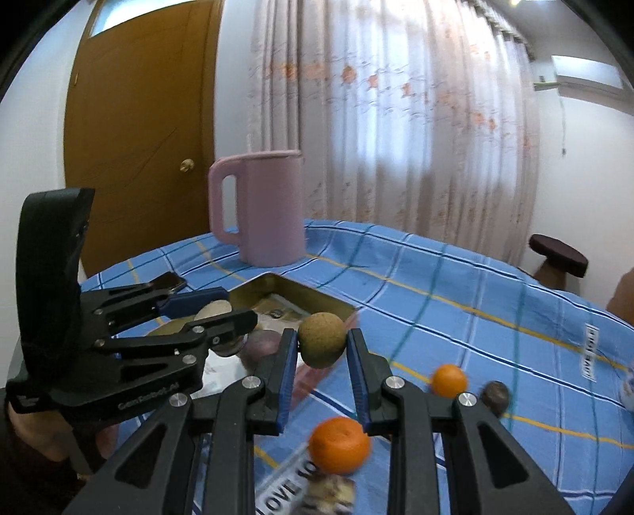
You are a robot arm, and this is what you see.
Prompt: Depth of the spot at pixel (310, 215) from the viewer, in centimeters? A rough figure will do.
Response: About 110 cm.

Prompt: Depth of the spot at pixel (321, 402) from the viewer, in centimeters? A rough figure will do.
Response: About 20 cm.

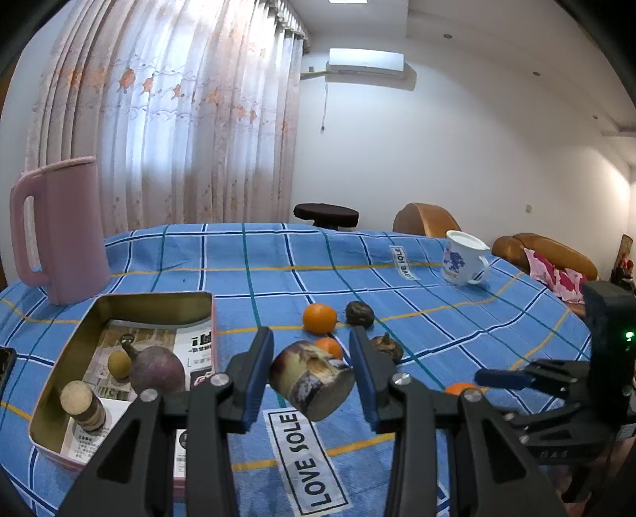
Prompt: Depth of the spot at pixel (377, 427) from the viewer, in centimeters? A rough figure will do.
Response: About 6 cm.

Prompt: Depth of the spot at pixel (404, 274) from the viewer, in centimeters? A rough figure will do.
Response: About 47 cm.

